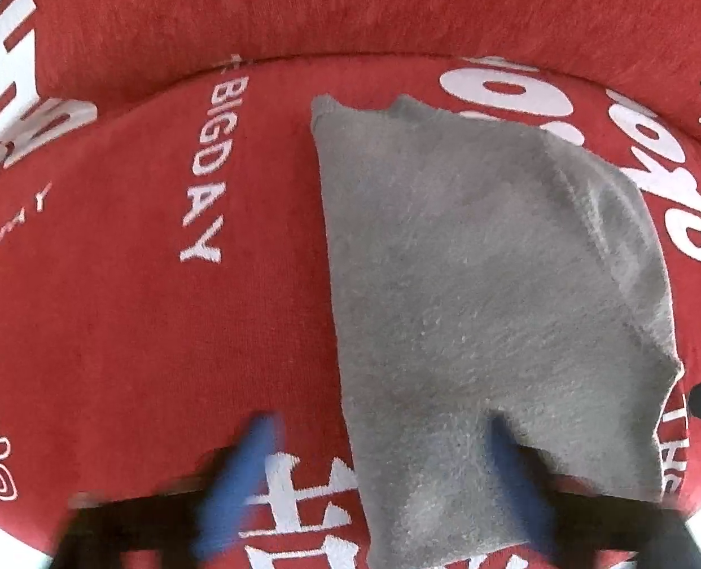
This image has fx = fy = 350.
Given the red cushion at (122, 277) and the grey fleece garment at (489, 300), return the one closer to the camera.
The grey fleece garment
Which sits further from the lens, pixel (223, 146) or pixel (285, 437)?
Pixel (223, 146)
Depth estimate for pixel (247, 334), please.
~199 mm
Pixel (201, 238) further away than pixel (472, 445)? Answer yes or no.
Yes
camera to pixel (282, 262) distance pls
~210 mm
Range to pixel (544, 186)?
~175 mm
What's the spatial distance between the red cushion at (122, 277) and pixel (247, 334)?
~116 mm
